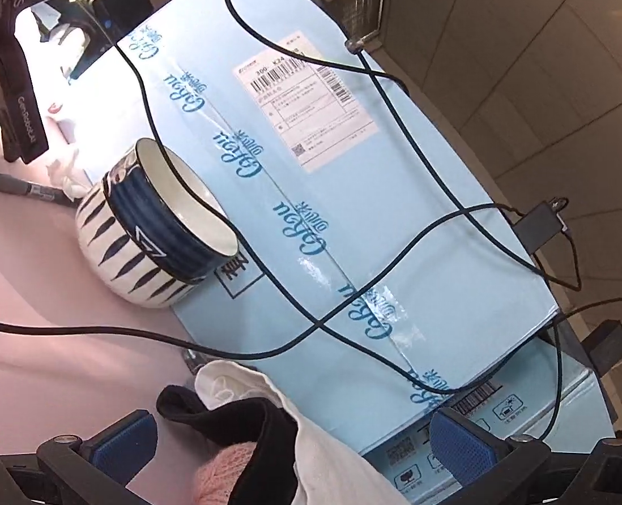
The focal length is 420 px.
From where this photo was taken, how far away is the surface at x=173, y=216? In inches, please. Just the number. 10.4
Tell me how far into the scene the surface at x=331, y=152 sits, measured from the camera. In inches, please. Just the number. 14.5
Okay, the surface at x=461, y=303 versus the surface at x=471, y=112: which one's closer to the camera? surface at x=461, y=303
